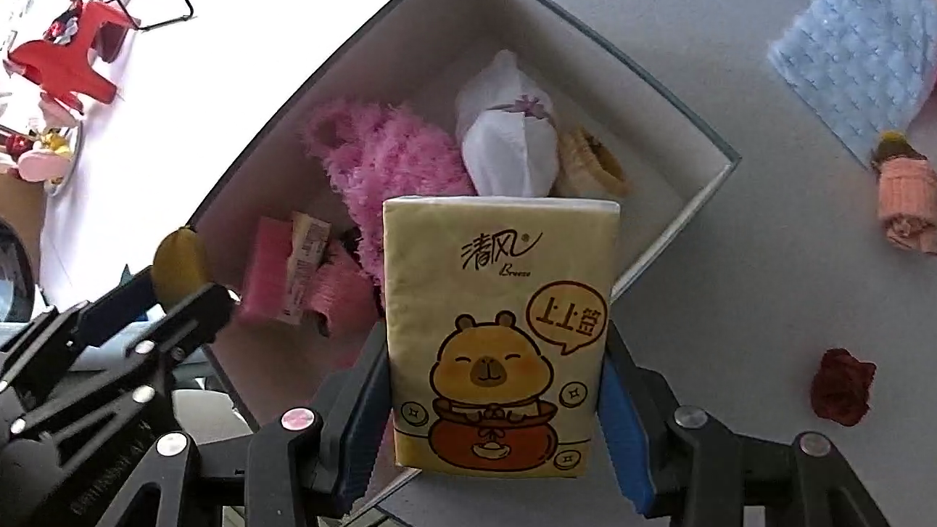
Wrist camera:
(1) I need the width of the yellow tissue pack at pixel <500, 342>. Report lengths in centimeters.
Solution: 5.0 centimeters
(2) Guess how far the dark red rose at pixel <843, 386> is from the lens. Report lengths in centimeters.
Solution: 20.5 centimeters
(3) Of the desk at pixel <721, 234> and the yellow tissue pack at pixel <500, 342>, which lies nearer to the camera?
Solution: the yellow tissue pack
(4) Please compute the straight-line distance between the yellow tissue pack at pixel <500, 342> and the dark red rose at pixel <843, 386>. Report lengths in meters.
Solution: 0.259 meters
